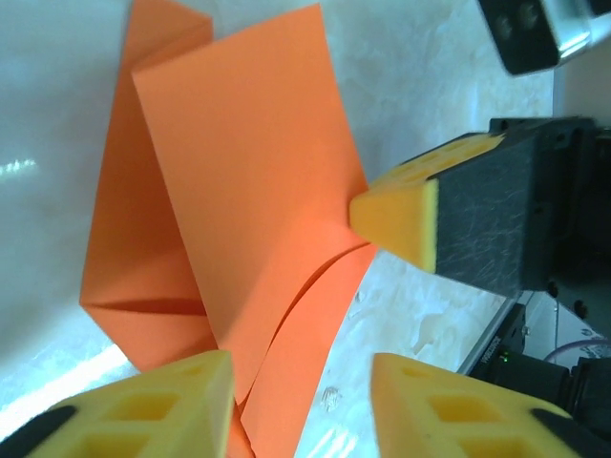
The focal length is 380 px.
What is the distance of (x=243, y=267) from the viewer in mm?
132

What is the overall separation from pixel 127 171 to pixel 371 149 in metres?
0.13

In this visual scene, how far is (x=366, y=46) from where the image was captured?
0.19 meters

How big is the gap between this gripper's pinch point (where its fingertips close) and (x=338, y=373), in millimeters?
123

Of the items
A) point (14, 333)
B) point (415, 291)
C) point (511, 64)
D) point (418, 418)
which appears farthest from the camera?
point (415, 291)

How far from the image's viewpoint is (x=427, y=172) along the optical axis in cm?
12.6

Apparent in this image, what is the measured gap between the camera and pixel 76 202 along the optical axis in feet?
0.35

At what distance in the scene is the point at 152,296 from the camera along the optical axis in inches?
4.94

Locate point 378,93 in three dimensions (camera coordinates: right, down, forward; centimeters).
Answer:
(4.3, -7.5, 20.2)

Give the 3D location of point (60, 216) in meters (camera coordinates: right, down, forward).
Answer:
(-0.067, -0.005, 0.104)

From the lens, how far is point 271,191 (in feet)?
0.44

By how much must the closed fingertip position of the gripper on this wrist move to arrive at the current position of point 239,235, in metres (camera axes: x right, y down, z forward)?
(-0.021, -0.033, 0.036)

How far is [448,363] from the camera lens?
320 mm

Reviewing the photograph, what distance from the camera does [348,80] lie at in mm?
184

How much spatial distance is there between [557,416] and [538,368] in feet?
1.12

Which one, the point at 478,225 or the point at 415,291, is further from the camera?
the point at 415,291

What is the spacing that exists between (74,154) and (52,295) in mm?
40

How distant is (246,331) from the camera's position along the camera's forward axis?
13.5cm

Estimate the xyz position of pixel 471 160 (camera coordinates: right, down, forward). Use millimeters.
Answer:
(53, -22, 115)

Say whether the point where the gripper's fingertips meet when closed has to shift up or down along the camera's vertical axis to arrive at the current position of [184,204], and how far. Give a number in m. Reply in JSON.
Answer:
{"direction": "up", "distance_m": 0.043}

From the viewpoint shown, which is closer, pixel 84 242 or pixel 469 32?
pixel 84 242

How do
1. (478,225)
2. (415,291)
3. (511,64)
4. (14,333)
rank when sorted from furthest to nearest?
(415,291) → (511,64) → (478,225) → (14,333)

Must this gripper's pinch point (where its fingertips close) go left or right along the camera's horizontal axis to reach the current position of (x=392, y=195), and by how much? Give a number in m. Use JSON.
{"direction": "right", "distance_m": 0.030}

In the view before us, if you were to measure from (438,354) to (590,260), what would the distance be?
0.21 metres

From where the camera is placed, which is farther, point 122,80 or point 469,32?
point 469,32

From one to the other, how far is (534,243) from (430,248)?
0.04 meters
